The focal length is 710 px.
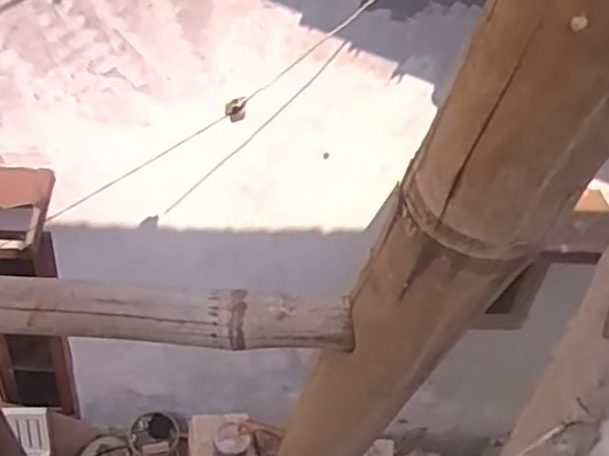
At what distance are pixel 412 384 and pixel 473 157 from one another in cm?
21.3

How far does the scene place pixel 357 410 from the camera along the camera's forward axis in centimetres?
49.8

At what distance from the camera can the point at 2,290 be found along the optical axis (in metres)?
0.423

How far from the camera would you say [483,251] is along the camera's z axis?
12.09 inches

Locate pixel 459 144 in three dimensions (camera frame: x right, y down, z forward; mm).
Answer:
(59, -32, 272)

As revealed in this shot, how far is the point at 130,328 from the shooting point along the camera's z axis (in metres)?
0.429

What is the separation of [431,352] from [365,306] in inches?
1.75

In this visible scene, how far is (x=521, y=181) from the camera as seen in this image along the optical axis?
10.51 inches

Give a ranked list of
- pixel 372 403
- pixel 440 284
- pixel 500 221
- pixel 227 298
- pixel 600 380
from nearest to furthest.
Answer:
pixel 500 221
pixel 440 284
pixel 227 298
pixel 372 403
pixel 600 380

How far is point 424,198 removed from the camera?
308mm

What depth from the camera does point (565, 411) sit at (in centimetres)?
92.1

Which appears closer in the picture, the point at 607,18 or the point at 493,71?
the point at 607,18

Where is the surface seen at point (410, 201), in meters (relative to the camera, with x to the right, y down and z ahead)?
(0.047, -0.012, 0.320)

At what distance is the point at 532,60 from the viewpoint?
0.225 meters

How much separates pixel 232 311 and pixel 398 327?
0.103 meters

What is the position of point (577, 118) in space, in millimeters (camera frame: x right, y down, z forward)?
(89, -36, 236)

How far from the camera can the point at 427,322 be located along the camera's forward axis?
0.372 metres

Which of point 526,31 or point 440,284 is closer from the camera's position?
point 526,31

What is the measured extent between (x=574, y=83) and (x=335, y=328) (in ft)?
0.796

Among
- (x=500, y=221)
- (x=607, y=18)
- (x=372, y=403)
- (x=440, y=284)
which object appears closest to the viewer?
(x=607, y=18)

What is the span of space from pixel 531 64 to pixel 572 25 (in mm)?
21
